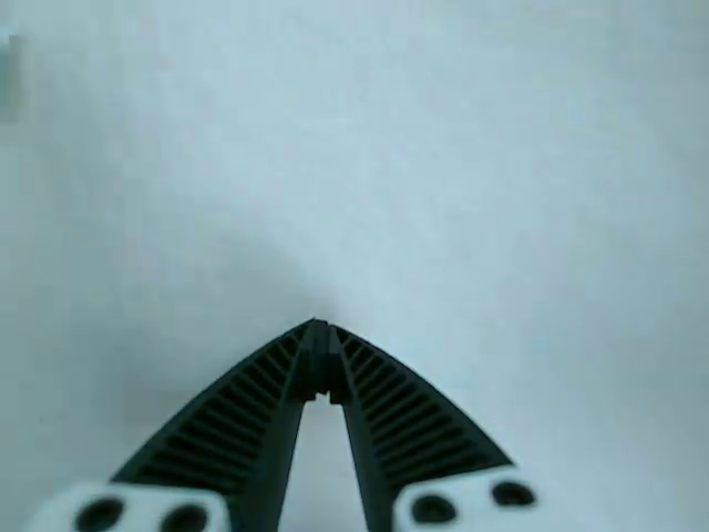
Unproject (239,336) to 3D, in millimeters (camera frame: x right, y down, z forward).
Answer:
(-32, 19, 138)

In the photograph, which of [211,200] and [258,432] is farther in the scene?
[211,200]

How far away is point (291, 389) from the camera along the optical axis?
10.4 cm

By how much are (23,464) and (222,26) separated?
0.14 metres

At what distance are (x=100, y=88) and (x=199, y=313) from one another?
0.06 m

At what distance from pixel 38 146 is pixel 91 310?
0.148 ft

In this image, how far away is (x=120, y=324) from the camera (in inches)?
5.50

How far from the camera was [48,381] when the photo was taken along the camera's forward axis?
0.15 m

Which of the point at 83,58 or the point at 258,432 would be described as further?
the point at 83,58

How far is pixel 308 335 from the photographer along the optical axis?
4.63 inches

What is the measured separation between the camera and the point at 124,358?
142 mm

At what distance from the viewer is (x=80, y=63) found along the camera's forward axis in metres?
0.12

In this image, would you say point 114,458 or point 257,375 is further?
point 114,458

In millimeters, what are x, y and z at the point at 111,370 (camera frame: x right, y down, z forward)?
(-69, 30, 143)

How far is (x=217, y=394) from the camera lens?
97mm

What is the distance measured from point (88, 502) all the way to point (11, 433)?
0.10 m

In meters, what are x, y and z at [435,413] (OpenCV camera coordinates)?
(0.015, 0.027, 0.093)

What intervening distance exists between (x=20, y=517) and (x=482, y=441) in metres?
0.15

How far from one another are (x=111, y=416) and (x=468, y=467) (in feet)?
0.36

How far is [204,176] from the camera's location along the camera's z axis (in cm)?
12.8

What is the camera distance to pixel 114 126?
0.415ft
